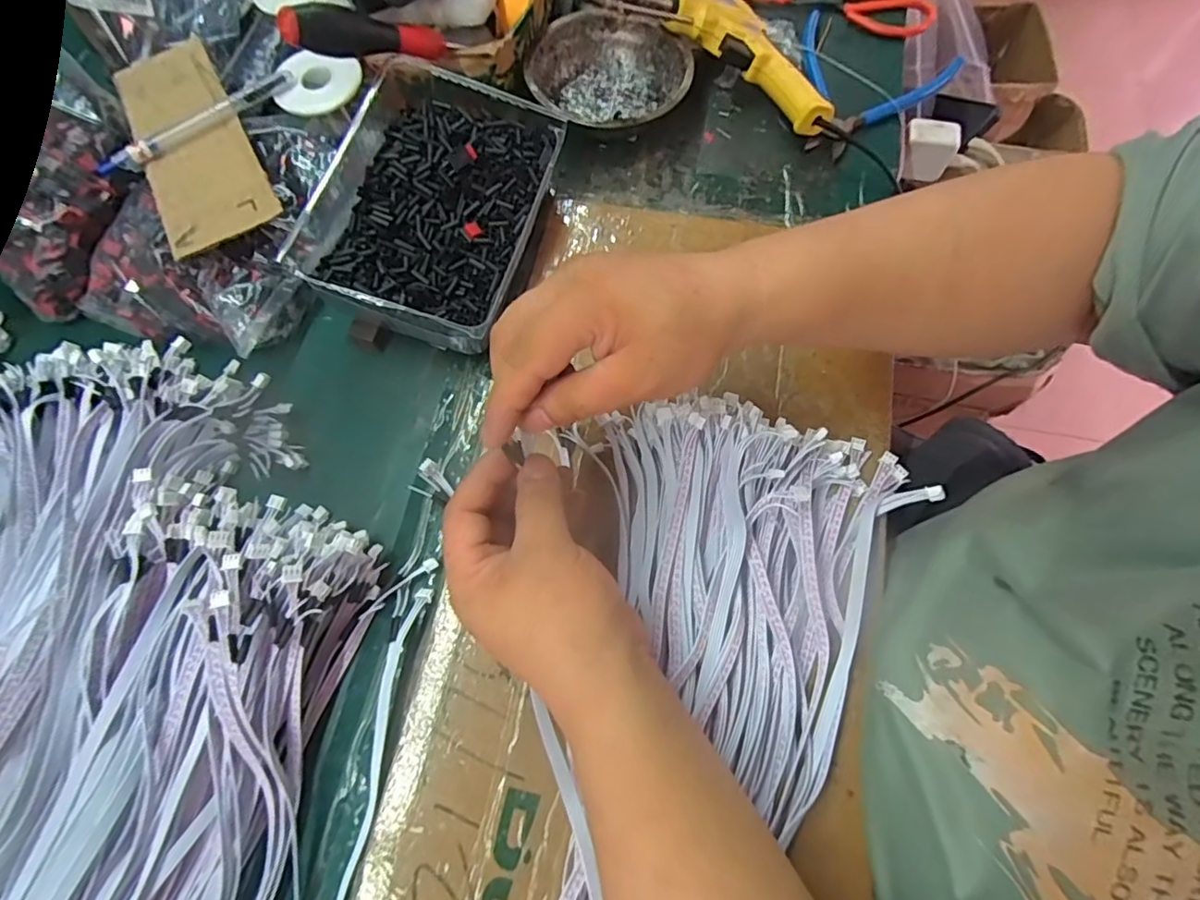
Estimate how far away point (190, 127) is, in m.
0.402
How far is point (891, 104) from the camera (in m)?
0.457
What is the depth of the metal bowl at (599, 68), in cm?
46.5
